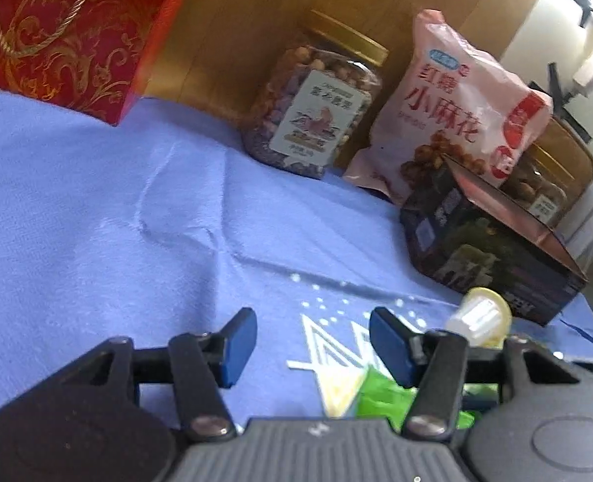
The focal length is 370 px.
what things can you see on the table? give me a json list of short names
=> ["red and gold bag or box", "clear jar of snacks with a gold lid", "pink snack bag", "second clear jar", "dark open box", "white and yellow roll-shaped object", "bright green object", "blue tablecloth"]
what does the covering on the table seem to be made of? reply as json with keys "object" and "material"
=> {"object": "table covering", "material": "fabric"}
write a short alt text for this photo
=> robot gripper over a blue-covered table with snacks at the back
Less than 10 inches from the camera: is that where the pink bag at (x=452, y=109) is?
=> no
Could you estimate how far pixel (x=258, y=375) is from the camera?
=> about 6.2 inches
